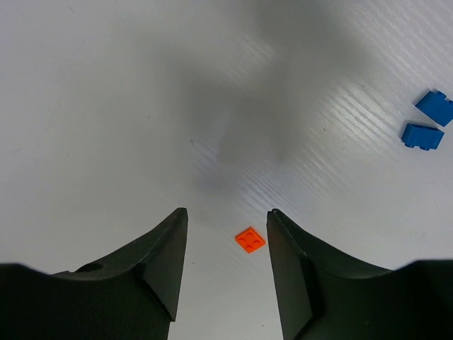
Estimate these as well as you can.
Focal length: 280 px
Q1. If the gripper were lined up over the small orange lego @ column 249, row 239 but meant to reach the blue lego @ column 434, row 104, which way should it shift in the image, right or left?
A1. Right.

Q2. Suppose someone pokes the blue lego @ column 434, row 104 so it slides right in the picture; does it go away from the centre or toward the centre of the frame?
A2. Away from the centre.

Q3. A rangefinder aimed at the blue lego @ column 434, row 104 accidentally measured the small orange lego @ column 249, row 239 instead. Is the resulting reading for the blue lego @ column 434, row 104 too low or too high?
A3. Too high.

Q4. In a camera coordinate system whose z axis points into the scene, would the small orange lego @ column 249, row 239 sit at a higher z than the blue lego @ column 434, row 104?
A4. Yes.

